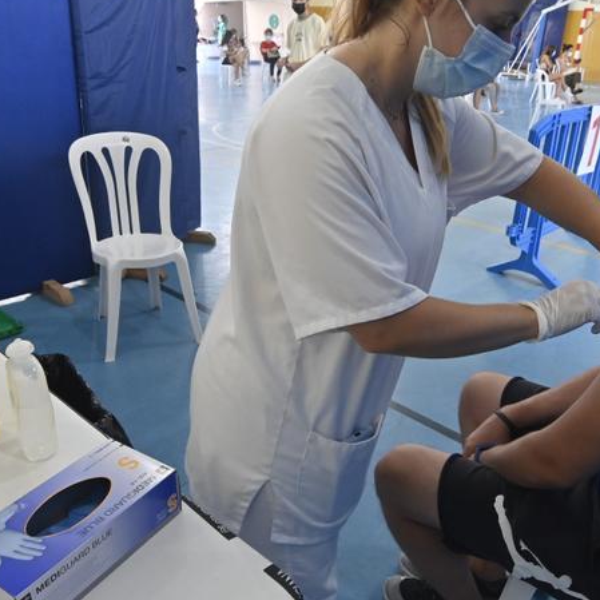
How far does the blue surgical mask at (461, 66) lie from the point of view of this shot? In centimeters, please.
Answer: Around 88.8 cm.
